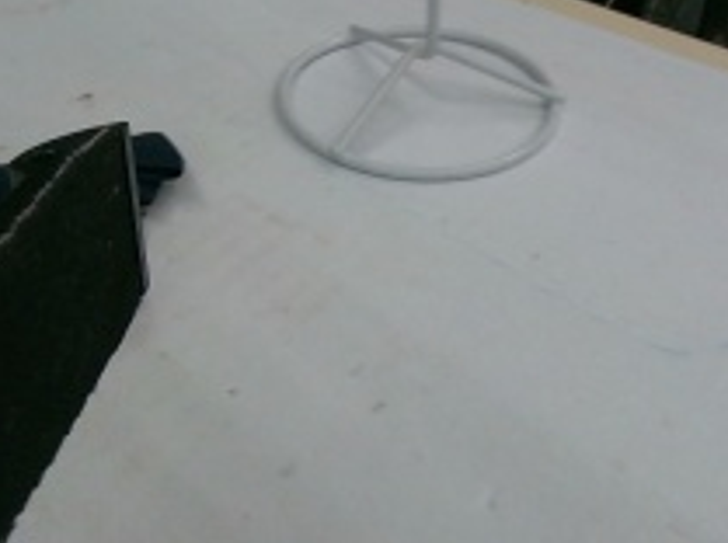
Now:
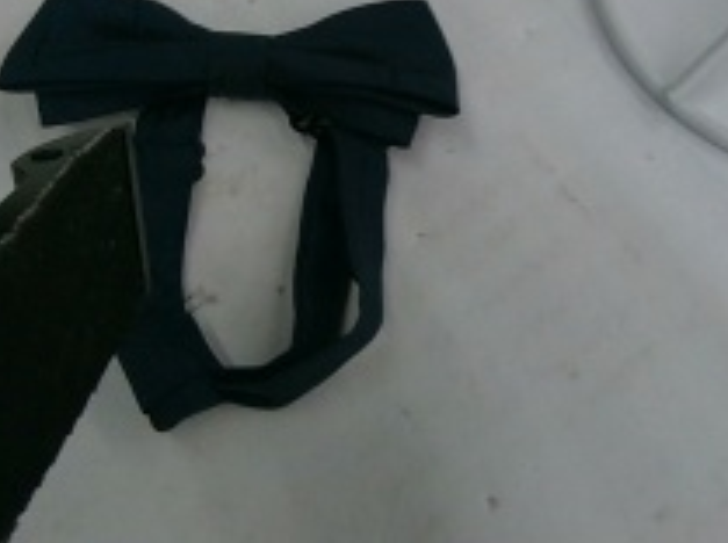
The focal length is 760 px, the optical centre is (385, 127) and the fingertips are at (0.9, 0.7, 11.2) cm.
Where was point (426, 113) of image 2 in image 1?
[163, 179]
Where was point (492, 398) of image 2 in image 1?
[228, 334]
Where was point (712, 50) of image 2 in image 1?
[353, 121]
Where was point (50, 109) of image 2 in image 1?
out of view
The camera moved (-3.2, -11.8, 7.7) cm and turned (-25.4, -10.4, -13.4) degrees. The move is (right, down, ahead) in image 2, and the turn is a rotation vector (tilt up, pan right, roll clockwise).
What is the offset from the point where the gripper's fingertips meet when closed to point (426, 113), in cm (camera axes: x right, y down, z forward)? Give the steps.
Match in image 1: (163, 179)
Lens distortion: small
Corrected for the turn = (163, 179) rotated by (25.4, 10.4, 13.4) degrees = (330, -206)
Parallax in y = -206 - 113 = -319 px
Pixels from centre = -206 - 127 = -333 px
Depth = (focal length * move down - pixels from centre * move ahead) / parallax = (760 * (-11.8) - (-333) * 7.7) / (-319) = (-8968 - (-2564.1)) / (-319) = -6403.9 / (-319) = 20.1 cm
Right of the camera = (x - centre x) * depth / focal length = (426 - 385) * 20.1 / 760 = 1.1 cm
Down from the camera = (y - centre y) * depth / focal length = (113 - 127) * 20.1 / 760 = -0.4 cm
Offset = (right, down, depth) - fingertips = (1.1, -0.4, 20.1) - (0.9, 0.7, 11.2) = (0.2, -1.1, 8.9) cm
Between the fingers? no
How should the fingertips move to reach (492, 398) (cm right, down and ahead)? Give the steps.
Match in image 1: (228, 334)
Lens distortion: small
Corrected for the turn = (228, 334) rotated by (25.4, 10.4, 13.4) degrees = (367, -33)
Parallax in y = -33 - 398 = -431 px
Pixels from centre = -33 - 127 = -160 px
Depth = (focal length * move down - pixels from centre * move ahead) / parallax = (760 * (-11.8) - (-160) * 7.7) / (-431) = (-8968 - (-1232)) / (-431) = -7736 / (-431) = 17.9 cm
Right of the camera = (x - centre x) * depth / focal length = (492 - 385) * 17.9 / 760 = 2.5 cm
Down from the camera = (y - centre y) * depth / focal length = (398 - 127) * 17.9 / 760 = 6.4 cm
Offset = (right, down, depth) - fingertips = (2.5, 6.4, 17.9) - (0.9, 0.7, 11.2) = (1.6, 5.7, 6.7) cm
Between the fingers? no
